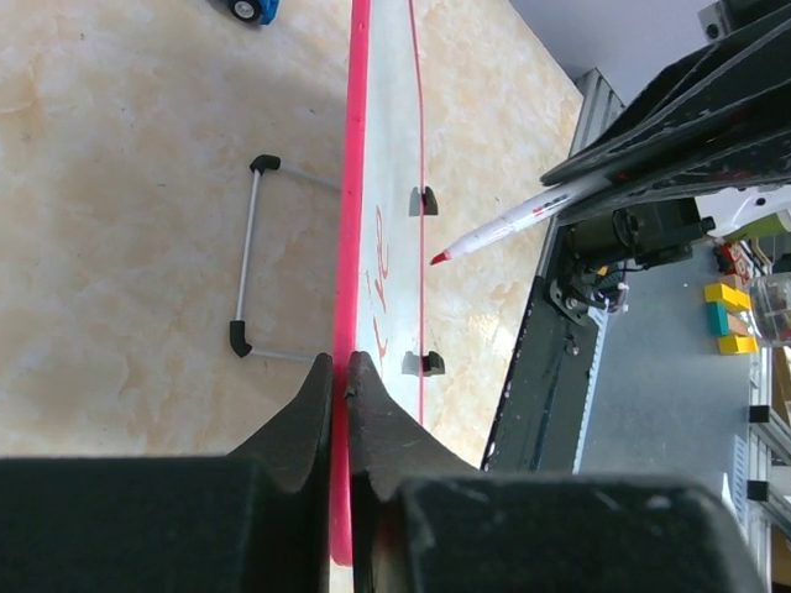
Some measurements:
Prompt: How far is the marker from me, looking through this camera? (in mm)
Response: 214 millimetres

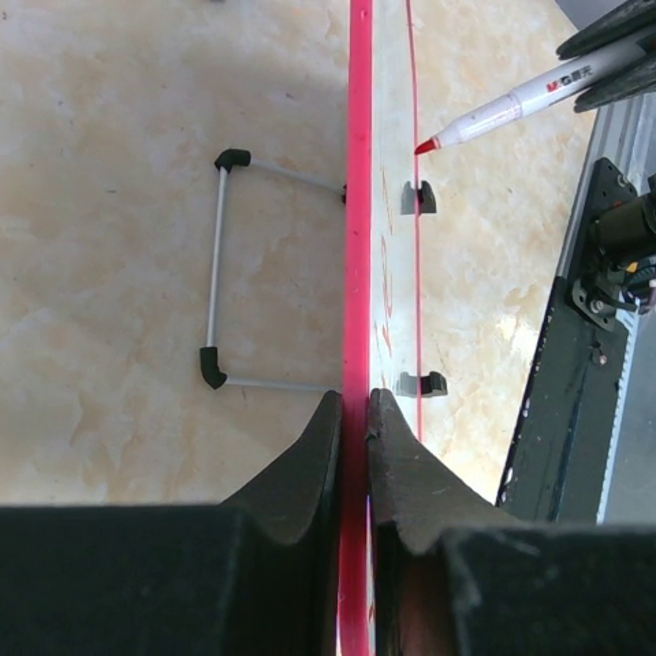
Prompt: How far is the marker from me, looking through this camera? (in mm)
Response: 186 millimetres

